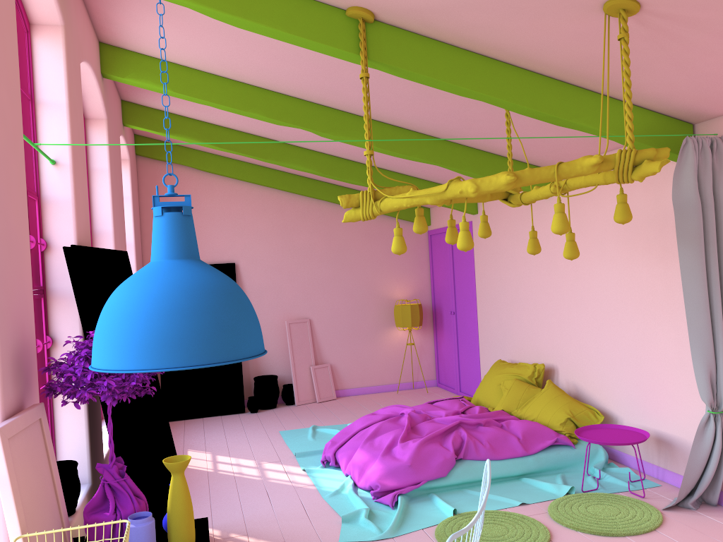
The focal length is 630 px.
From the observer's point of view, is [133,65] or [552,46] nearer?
[552,46]

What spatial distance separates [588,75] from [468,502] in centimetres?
342

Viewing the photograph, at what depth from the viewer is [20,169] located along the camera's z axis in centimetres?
264

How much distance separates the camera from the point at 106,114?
19.2ft

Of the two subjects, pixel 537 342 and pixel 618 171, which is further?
pixel 537 342

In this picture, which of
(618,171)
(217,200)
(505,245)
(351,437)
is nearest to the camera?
(618,171)

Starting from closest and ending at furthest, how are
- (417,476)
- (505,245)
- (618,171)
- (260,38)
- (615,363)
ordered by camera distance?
1. (618,171)
2. (260,38)
3. (417,476)
4. (615,363)
5. (505,245)

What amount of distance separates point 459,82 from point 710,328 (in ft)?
8.33

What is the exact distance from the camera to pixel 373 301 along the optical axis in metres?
10.1

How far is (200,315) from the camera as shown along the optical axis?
175cm

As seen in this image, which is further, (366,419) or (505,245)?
(505,245)

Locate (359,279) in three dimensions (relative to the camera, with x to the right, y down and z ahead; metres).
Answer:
(-0.03, 0.01, 10.02)

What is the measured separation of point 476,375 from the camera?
8.91 metres

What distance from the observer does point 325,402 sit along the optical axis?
376 inches

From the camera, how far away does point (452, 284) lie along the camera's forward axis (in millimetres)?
9461

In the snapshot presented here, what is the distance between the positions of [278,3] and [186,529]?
3130mm

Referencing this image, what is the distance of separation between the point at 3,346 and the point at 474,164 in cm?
513

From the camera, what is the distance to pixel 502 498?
16.9 ft

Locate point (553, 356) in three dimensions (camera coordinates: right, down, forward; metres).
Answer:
(2.13, 0.86, 6.92)

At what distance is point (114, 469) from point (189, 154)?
727 cm

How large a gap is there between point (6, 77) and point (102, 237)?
354 cm

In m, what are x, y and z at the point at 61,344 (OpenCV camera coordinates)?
(-1.87, 0.41, 3.90)

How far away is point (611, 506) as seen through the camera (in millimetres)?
4814
